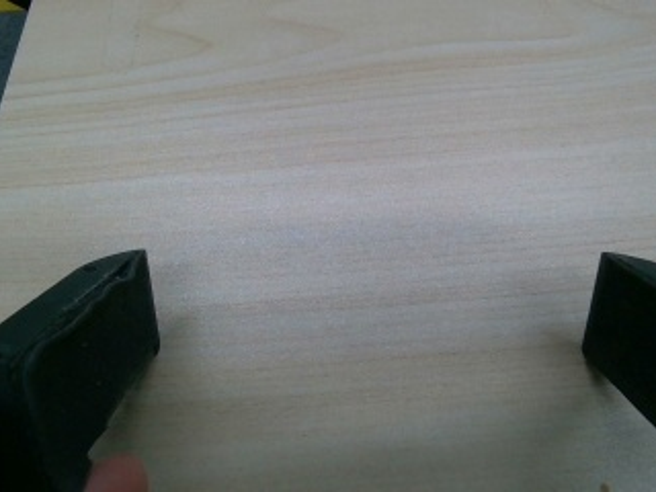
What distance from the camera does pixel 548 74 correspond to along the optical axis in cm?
13.2

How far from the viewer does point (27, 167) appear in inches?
4.66

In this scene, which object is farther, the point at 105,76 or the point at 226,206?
the point at 105,76

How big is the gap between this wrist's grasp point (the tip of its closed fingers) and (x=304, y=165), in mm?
34

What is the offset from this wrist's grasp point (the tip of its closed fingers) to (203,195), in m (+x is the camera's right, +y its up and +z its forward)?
(-0.042, 0.020, 0.000)

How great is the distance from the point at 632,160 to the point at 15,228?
16.0cm

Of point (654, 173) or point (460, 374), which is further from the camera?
point (654, 173)

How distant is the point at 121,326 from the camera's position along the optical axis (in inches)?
2.87

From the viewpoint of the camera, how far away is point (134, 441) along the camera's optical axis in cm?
8.8

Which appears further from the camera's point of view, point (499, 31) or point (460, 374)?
point (499, 31)

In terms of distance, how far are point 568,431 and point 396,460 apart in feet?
0.116

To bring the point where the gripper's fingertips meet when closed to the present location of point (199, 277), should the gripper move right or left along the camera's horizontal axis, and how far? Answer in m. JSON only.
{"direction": "left", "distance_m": 0.040}

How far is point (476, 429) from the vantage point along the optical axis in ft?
0.291

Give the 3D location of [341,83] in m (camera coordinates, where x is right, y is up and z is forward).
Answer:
(0.004, 0.048, 0.131)

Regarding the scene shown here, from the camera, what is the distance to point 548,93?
0.128m

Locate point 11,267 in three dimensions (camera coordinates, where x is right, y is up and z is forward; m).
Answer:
(-0.075, -0.005, 0.105)

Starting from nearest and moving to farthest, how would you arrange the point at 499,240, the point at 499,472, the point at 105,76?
the point at 499,472
the point at 499,240
the point at 105,76

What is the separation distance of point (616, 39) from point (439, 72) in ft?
0.195

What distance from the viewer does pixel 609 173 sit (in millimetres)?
116

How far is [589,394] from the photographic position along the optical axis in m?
0.091

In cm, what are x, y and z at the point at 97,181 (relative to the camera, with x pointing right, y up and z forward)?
(-6.0, 1.7, 11.6)

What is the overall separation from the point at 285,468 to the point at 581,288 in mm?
76

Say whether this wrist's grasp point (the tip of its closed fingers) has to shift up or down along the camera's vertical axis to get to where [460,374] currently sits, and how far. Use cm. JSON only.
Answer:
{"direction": "down", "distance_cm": 1.9}

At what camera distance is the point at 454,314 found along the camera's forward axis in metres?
0.099

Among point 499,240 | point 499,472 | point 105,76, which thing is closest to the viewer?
point 499,472

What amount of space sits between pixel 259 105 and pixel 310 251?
49 mm

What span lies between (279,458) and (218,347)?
1.03 inches
